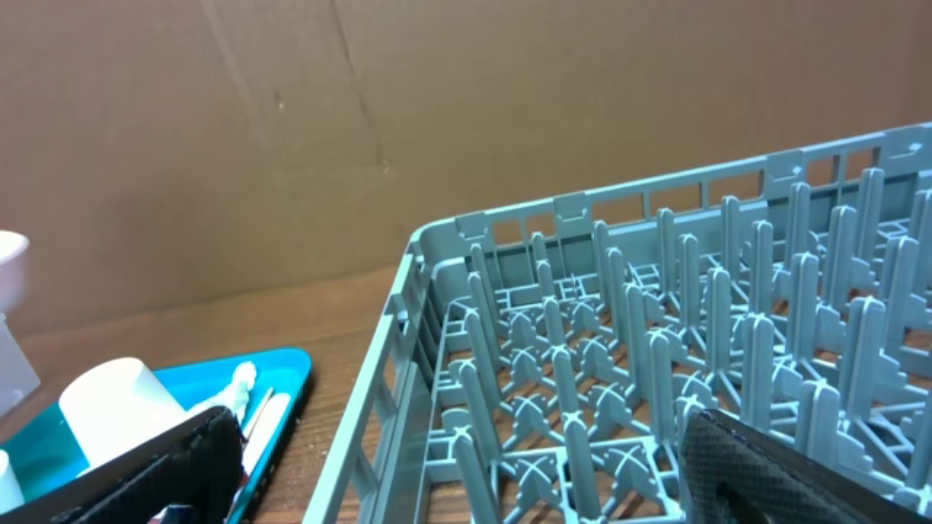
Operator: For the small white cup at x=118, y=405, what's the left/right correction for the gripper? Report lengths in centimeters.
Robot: left 26.1 cm
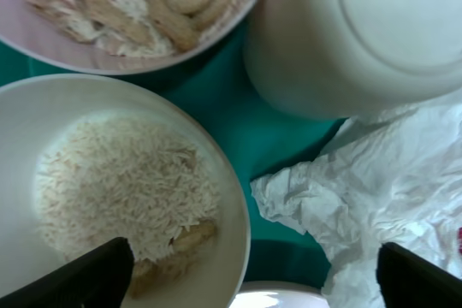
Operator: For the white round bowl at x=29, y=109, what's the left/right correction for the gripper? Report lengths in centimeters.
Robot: left 8.5 cm
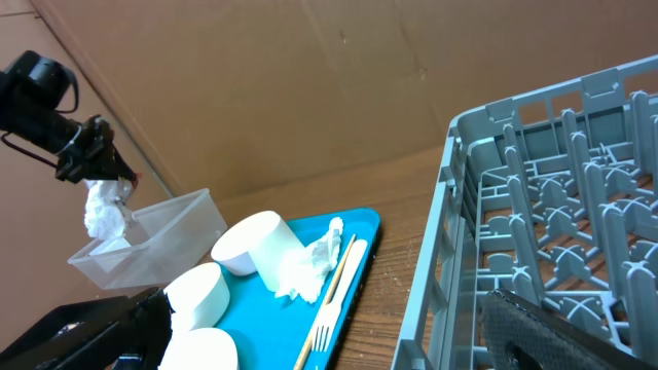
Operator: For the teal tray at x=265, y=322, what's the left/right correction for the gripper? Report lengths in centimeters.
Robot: left 7.4 cm
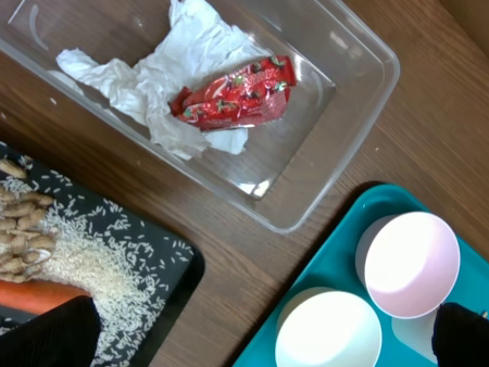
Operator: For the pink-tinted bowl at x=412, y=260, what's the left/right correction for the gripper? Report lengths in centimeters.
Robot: right 17.6 cm
